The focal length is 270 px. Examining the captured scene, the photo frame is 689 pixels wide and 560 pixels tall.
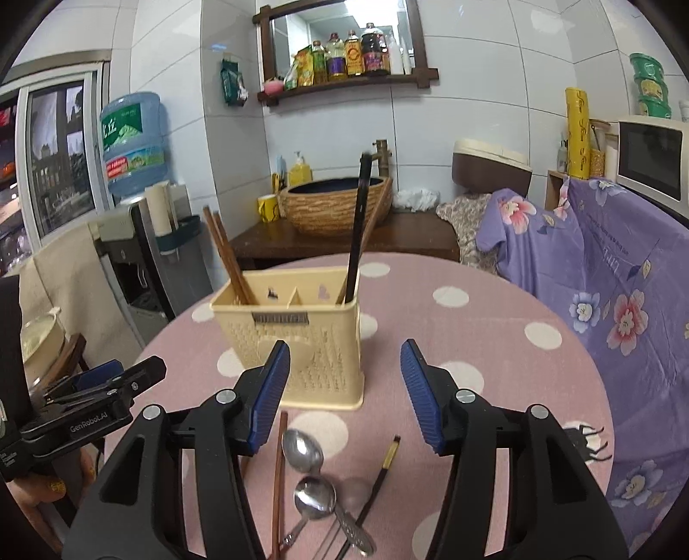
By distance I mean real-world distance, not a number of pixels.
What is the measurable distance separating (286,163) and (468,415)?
4.089 feet

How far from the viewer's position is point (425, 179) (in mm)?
1027

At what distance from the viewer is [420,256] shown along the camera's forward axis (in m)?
0.635

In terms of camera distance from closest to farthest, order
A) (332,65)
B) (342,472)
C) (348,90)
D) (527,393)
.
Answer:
(342,472) < (527,393) < (332,65) < (348,90)

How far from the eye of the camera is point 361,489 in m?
0.197

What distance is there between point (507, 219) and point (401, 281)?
352 millimetres

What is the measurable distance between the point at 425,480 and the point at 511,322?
0.300 m

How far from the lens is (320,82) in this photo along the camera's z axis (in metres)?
0.844

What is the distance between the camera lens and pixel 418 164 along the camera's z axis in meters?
1.004

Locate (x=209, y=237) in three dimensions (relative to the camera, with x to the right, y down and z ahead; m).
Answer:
(-0.534, -0.159, 0.940)

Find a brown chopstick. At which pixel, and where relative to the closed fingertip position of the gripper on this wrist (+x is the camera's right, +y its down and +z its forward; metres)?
[279,483], offset (-0.068, 0.170, 0.072)

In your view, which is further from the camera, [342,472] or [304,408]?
[304,408]

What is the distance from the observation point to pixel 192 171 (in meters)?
0.814

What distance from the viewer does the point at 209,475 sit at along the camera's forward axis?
43 mm

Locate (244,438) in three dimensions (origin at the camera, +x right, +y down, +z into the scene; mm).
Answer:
(-29, 46, 61)

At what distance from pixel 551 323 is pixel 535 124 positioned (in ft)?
3.096

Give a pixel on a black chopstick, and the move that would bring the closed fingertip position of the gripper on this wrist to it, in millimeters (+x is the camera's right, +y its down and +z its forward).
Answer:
[381, 475], offset (34, 157, 76)

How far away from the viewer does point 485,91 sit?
0.764 metres

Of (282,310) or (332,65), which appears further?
(332,65)
